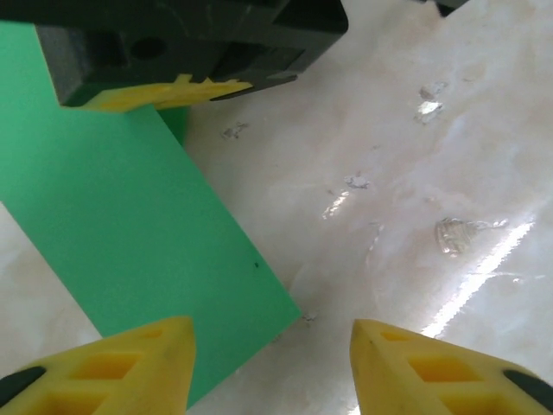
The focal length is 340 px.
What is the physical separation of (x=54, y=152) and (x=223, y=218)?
0.060 metres

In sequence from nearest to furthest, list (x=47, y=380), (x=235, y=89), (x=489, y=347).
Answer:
1. (x=47, y=380)
2. (x=235, y=89)
3. (x=489, y=347)

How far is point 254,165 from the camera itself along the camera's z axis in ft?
0.459

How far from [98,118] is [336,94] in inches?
3.50

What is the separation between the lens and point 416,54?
0.135 meters

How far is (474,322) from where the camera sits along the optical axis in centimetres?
12.4

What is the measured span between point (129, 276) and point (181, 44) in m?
0.078

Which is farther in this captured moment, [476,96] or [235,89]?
[476,96]

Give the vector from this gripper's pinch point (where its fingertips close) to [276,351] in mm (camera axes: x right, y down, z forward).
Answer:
(1, 21, 39)

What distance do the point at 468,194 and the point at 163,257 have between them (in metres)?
0.113

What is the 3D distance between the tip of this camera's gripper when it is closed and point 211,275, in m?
0.027

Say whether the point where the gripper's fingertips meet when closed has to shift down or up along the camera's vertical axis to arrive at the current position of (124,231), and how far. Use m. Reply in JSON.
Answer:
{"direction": "up", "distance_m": 0.028}

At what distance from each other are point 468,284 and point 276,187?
8.2 centimetres

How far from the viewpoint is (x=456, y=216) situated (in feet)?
0.420

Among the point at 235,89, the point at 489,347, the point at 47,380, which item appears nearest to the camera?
the point at 47,380

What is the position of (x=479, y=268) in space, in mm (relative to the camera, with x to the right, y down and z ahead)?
(77, 22, 125)

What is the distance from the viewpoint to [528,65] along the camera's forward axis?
129 millimetres

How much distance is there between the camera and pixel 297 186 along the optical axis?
137 mm

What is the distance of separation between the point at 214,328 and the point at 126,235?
41mm

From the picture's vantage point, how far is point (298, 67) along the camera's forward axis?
0.278 feet

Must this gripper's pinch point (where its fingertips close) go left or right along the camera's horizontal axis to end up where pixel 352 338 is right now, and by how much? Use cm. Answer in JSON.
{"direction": "right", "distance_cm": 2.2}

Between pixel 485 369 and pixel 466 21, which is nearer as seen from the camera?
pixel 485 369

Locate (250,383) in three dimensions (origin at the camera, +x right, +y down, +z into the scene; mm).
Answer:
(-8, 68, 133)

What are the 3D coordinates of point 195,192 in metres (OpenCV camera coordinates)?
(-0.023, -0.006, 0.105)

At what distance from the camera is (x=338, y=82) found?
0.454 feet

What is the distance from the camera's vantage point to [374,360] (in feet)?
0.248
